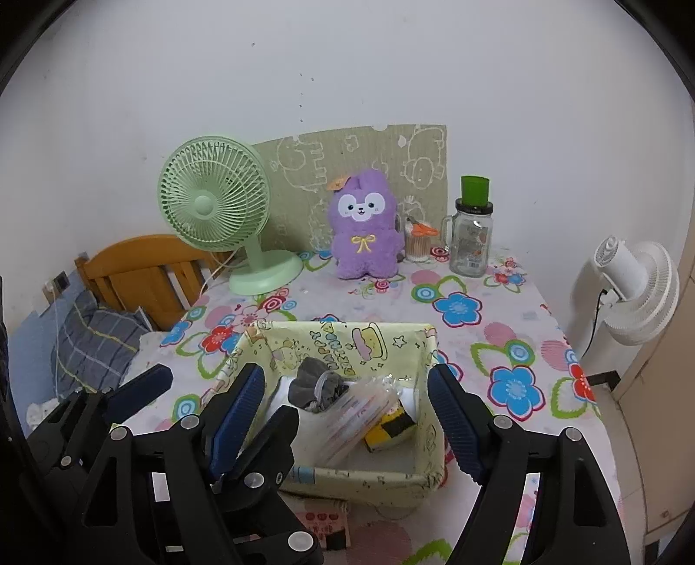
Operator: Is the spot at <261, 217> farther from the camera than the spot at <392, 445>?
Robot: Yes.
Operator: How far into the scene is the spot at <176, 393>, counting from the camera, in millimetres?
Robot: ~325 mm.
Operator: Nearer to camera: the spot at <425, 502>, or the spot at <319, 339>?
Robot: The spot at <425, 502>.
Operator: If you stretched a string from the spot at <319, 339> straight to the spot at <392, 445>, how long would it be, in millimetres?
Robot: ~132 mm.
Operator: please estimate depth for the spot at <399, 218>
Measure in millimetres.
Robot: ~521 mm.
Operator: How far is the spot at <169, 314> from me, looking through this camera, in millimetres?
Robot: ~845 mm.
Operator: Length of the straight line joining the spot at <399, 218> and the spot at <425, 502>, in millimetres?
Robot: ~485 mm.
